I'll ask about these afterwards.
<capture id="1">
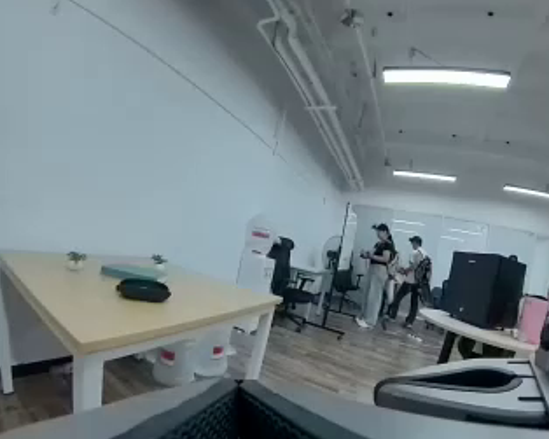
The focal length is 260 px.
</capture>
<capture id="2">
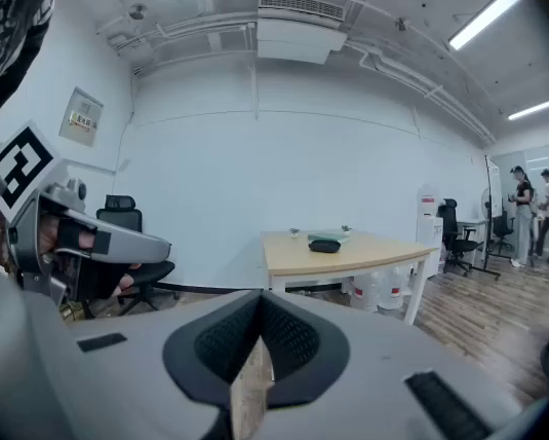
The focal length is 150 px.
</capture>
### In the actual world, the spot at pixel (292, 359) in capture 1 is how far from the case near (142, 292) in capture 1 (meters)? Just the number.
2.02

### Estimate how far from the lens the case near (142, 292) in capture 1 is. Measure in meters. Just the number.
0.73

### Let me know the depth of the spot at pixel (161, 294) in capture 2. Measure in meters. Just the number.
1.49

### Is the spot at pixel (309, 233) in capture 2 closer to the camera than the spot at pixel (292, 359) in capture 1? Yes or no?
yes

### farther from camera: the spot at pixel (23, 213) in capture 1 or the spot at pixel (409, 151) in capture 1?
spot at pixel (409, 151) in capture 1

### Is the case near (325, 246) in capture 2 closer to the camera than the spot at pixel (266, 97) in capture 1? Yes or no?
yes

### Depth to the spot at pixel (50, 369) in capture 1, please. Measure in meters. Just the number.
1.07

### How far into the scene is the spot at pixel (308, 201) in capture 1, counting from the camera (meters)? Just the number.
4.60

